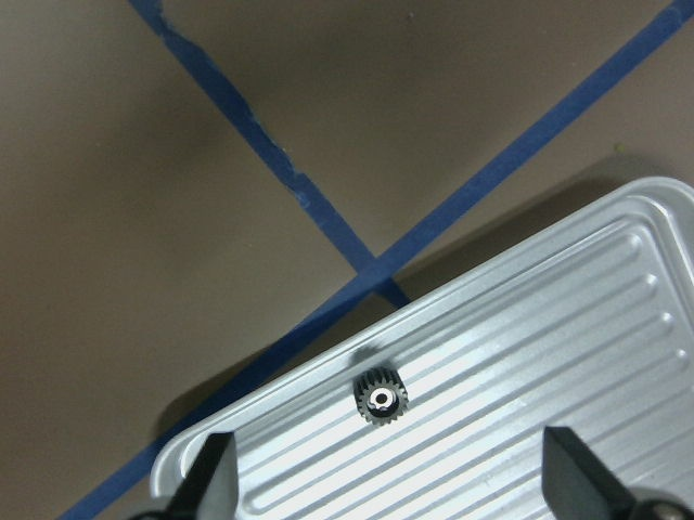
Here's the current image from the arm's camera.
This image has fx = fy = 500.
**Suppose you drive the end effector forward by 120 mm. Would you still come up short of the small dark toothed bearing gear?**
No

